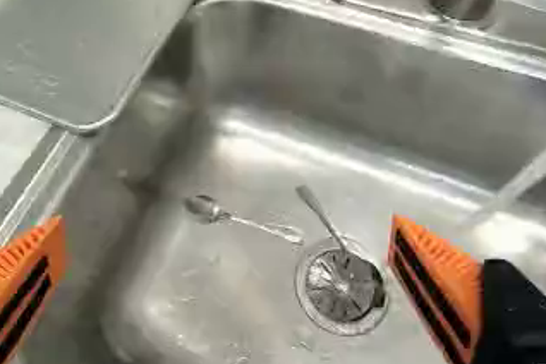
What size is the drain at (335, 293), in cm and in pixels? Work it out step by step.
True size ≈ 10.0 cm
Endpoints: (311, 318), (368, 261)
Size in the image = √((368 - 311)² + (318 - 261)²) = 81 px
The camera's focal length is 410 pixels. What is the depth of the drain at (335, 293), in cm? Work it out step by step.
Distance from the camera = focal length × true size / size in the image = 410 × 10.0 / 81 = 50.6 cm
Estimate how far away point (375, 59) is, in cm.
44.2
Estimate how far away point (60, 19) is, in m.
0.435
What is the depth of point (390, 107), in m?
0.483
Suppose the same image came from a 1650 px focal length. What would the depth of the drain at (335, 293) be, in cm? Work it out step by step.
Distance from the camera = focal length × true size / size in the image = 1650 × 10.0 / 81 = 203.7 cm
